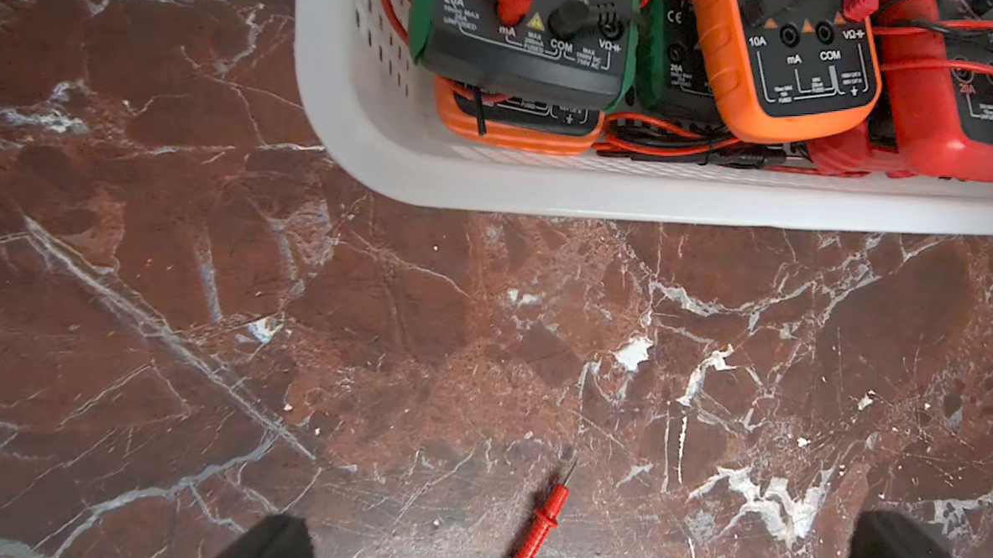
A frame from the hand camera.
which direction does the multimeter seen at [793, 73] need to be dragged to reach the red probe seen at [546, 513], right or left?
Answer: Left.
Relative to the red probe, is the multimeter up or down in the image?
Answer: Up.
Say the robot moves its gripper 13 centimetres forward in the direction it's pointing. Would the fingertips end up past where they'd be level with the multimeter?
Answer: No.
